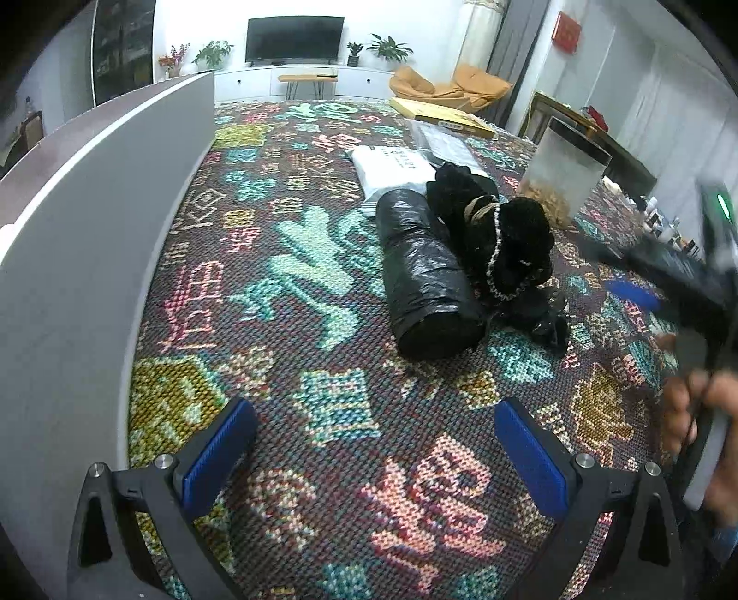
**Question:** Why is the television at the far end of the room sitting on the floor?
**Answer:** It isn't on the floor; it's on a white cabinet.

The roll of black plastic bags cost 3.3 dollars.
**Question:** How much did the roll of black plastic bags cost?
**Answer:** It cost 3.3 dollars.

**Question:** Please report the distance between the lens and the point at (x=254, y=191). Report lengths in m. Answer in a sentence.
**Answer:** The camera is separated from the point at (x=254, y=191) by 0.208 m.

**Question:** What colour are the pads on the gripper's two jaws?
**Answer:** Dark blue

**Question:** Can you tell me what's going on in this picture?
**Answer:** A gripper with two jaws faces a colourful patterned fabric surface holding a black wrapped roll, a fuzzy black item, packages and a clear container, with a living room behind and a hand holding another device on the right.

